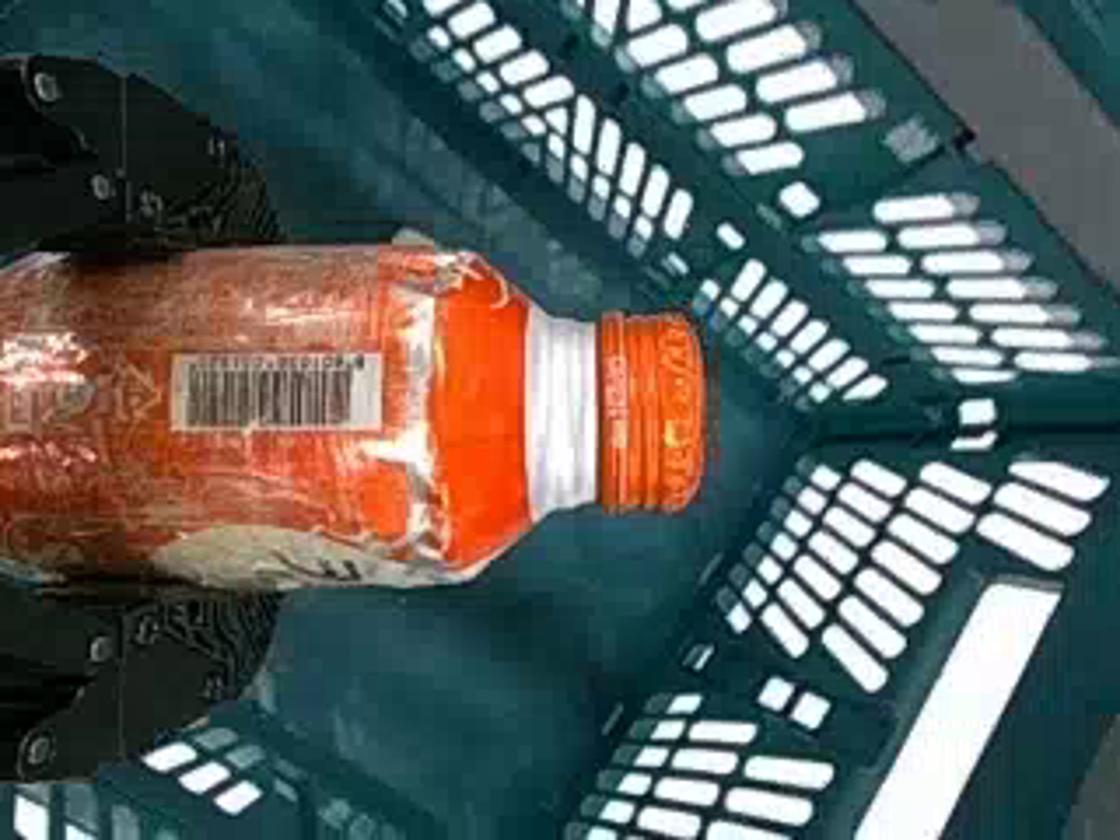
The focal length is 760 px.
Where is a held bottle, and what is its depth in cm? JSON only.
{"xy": [253, 411], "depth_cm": 13.1}
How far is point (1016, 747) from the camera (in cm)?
20.8
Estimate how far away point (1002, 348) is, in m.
0.27
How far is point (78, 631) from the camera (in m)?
0.12
